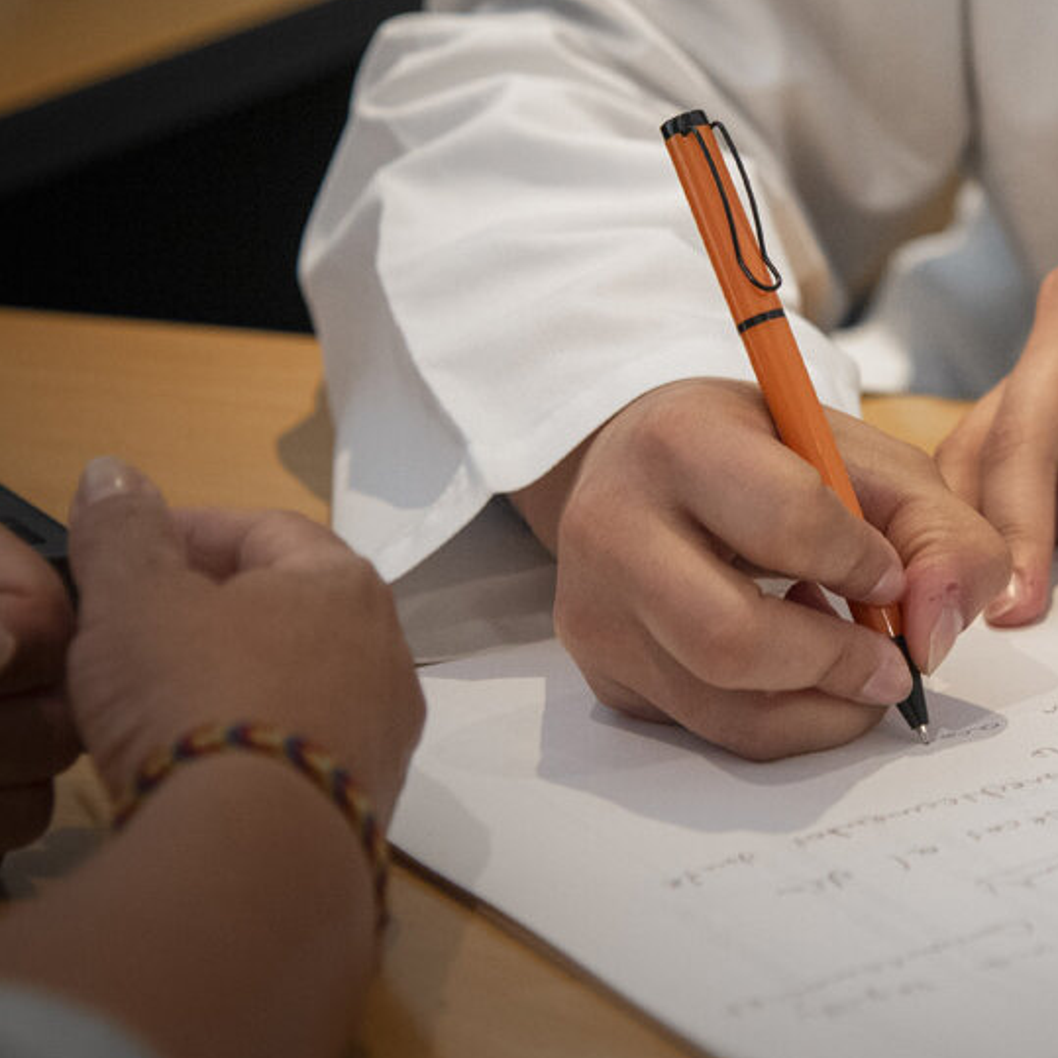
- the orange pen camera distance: 62.4 cm.
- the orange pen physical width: 1.0 cm.
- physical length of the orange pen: 13.3 cm.
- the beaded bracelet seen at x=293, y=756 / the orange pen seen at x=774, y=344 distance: 14.6 cm.
